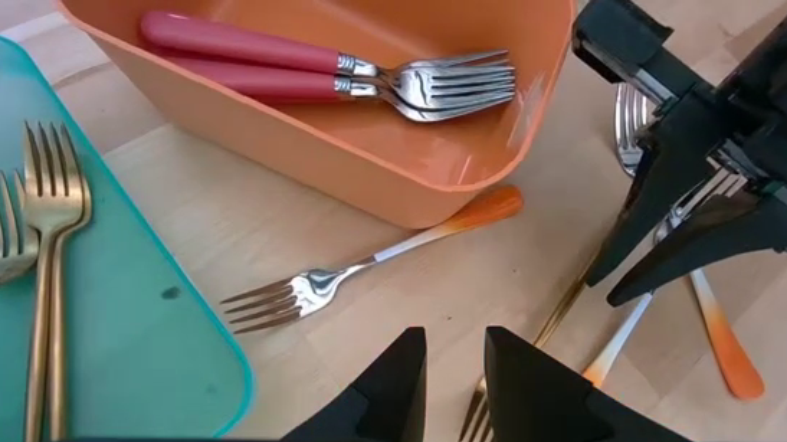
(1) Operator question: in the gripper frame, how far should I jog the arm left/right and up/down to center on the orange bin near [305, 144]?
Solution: left by 5.3 cm, up by 3.6 cm
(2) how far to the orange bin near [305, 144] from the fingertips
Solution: 11.6 cm
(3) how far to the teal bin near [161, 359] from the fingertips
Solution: 16.9 cm
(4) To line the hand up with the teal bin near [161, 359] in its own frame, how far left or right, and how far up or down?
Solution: left by 12.8 cm, down by 6.2 cm
